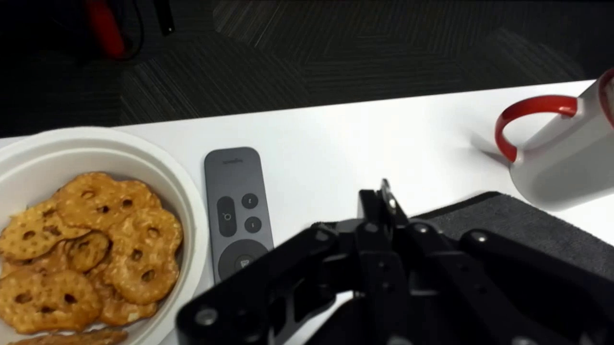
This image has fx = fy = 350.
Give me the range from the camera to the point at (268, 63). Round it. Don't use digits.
One hundred thirty-one centimetres
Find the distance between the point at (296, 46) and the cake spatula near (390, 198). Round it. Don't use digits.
One hundred thirty-two centimetres
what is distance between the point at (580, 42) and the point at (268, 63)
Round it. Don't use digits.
One hundred forty-eight centimetres
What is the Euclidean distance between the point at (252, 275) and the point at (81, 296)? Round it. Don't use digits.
Seventeen centimetres
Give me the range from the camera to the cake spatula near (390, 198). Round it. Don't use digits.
Sixteen centimetres
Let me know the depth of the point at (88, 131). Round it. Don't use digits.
Twenty-three centimetres
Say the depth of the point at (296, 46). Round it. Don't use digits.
One hundred thirty-seven centimetres
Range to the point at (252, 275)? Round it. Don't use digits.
Ten centimetres
